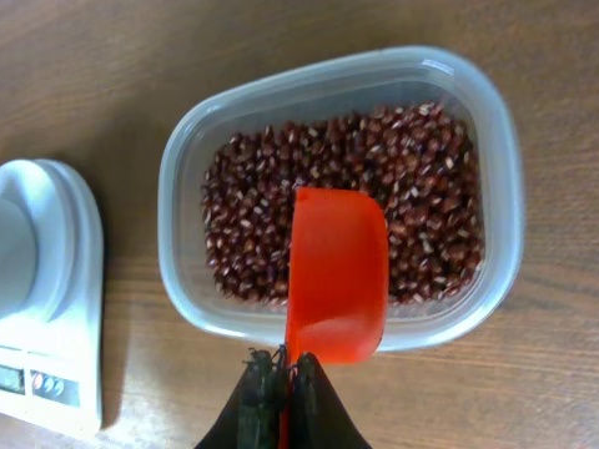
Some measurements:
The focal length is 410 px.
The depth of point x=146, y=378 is 30.1 cm.
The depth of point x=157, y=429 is 29.2 cm.
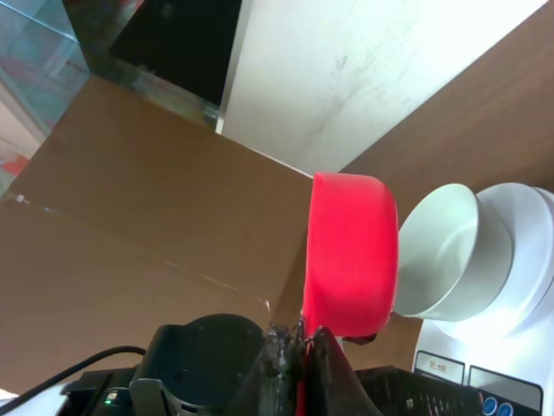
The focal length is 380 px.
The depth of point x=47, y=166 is 104.2 cm.
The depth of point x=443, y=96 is 61.1 cm.
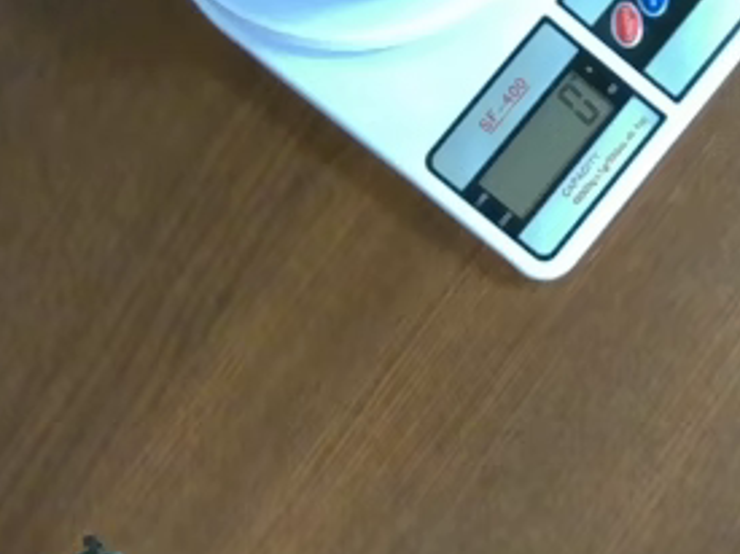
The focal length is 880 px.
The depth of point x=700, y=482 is 28.9 cm.
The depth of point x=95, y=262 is 34.5 cm.
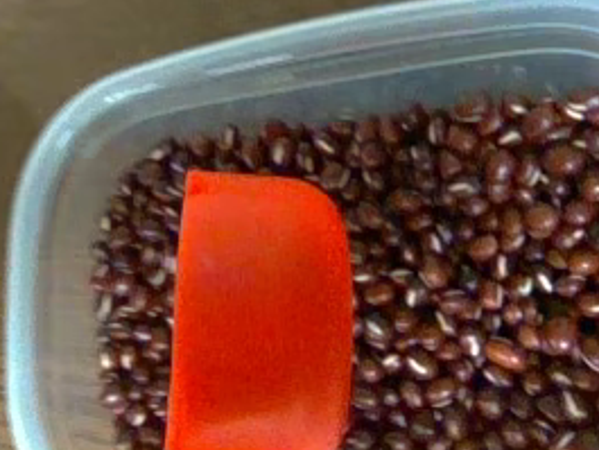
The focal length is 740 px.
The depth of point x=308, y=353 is 10.2 cm.
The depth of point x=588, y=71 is 14.7 cm.
